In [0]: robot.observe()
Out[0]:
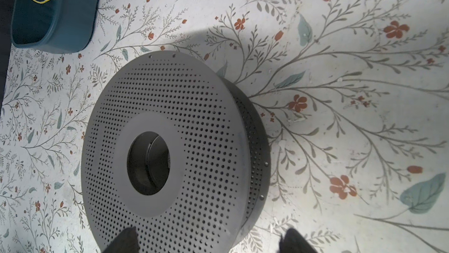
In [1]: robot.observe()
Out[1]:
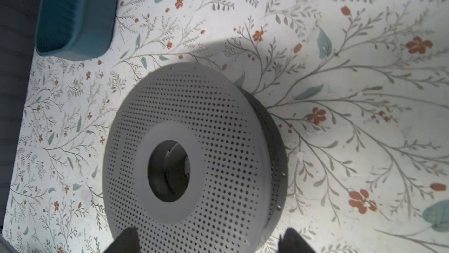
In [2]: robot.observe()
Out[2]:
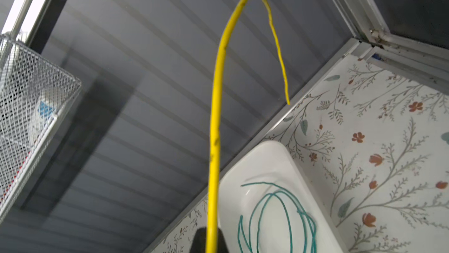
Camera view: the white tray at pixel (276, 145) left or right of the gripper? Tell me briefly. Right, that's it.
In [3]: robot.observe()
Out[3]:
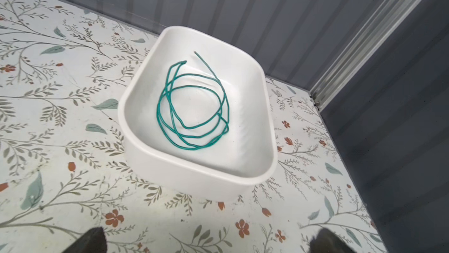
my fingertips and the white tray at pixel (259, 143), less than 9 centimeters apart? Nope.
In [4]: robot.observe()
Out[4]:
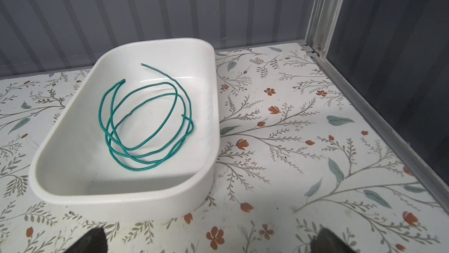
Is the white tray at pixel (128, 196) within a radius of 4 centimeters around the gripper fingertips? Nope.
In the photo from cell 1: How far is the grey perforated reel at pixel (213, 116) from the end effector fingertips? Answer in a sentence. It's 10.4 centimeters.
